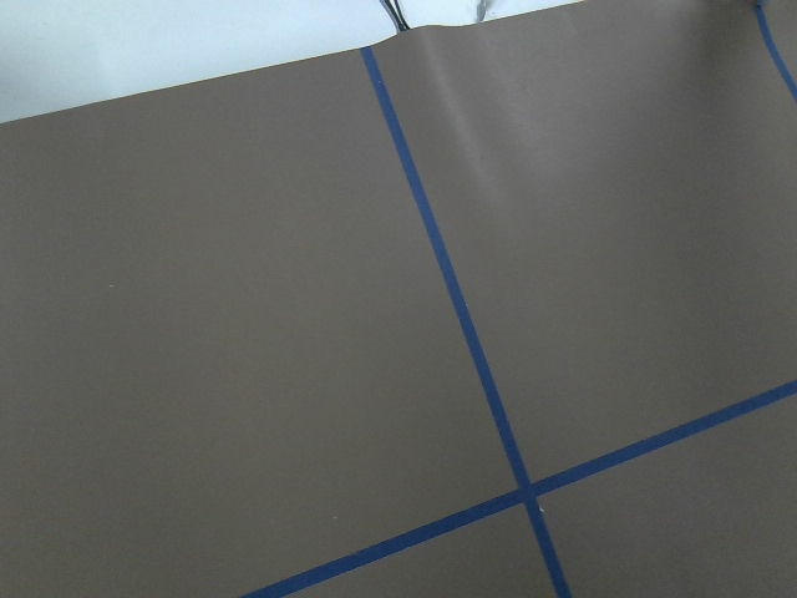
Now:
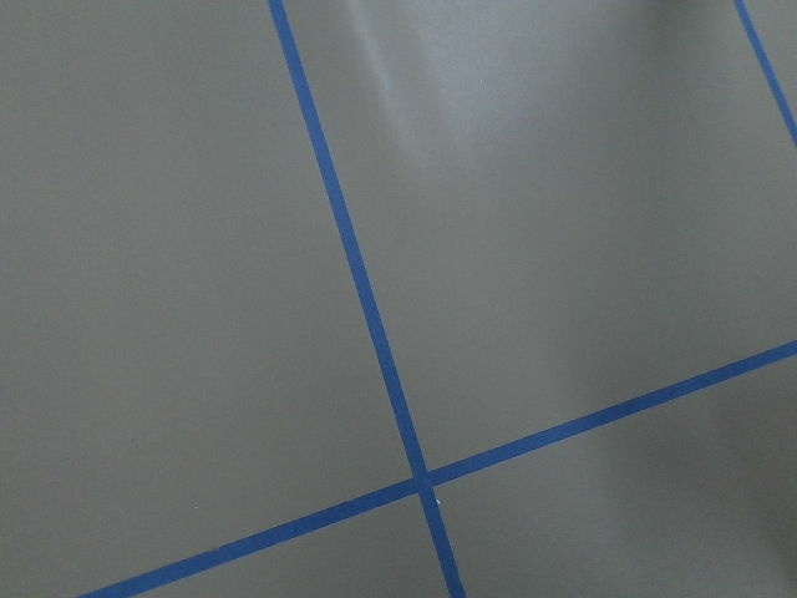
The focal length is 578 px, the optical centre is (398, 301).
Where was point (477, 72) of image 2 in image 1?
[551, 134]
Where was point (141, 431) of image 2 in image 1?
[286, 449]
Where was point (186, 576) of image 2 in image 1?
[329, 575]
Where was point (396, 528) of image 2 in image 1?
[507, 534]
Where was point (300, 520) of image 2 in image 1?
[423, 526]
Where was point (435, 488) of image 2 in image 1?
[538, 498]
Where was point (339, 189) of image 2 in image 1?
[440, 239]
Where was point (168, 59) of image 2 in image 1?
[294, 136]
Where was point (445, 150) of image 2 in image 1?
[528, 201]
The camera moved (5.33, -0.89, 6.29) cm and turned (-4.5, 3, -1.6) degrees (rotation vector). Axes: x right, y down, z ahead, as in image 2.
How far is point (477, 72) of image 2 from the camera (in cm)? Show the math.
In image 1: (551, 134)
Lens distortion: small
Without the rotation = (551, 134) rotated by (4.5, -3, 1.6) degrees = (528, 90)
Parallax in x = 528 − 477 = 51 px
Pixels from centre = 528 − 398 = 130 px
Depth = (focal length × move right − pixels from centre × move ahead) / parallax = (578 × 5.33 − 130 × 6.29) / 51 = (3080.74 − 817.7) / 51 = 2263.04 / 51 = 44.4 cm
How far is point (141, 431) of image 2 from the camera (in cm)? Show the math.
In image 1: (286, 449)
Lens distortion: small
Without the rotation = (286, 449) rotated by (4.5, -3, 1.6) degrees = (253, 399)
Parallax in x = 253 − 141 = 112 px
Pixels from centre = 253 − 398 = -145 px
Depth = (focal length × move right − pixels from centre × move ahead) / parallax = (578 × 5.33 − (-145) × 6.29) / 112 = (3080.74 − (-912.05)) / 112 = 3992.79 / 112 = 35.6 cm
